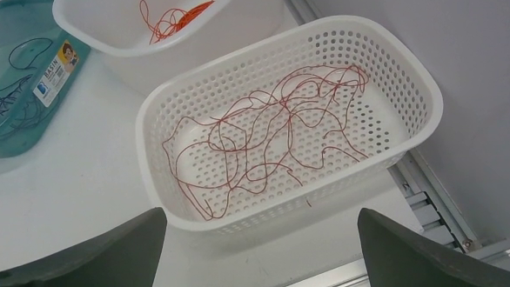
Still short of the shallow white basket at (396,114) after the jaws advance 20 cm straight ahead? (Y/N) Y
The gripper needs to line up with the shallow white basket at (396,114); what side-to-side move does that take? right by 18.7 cm
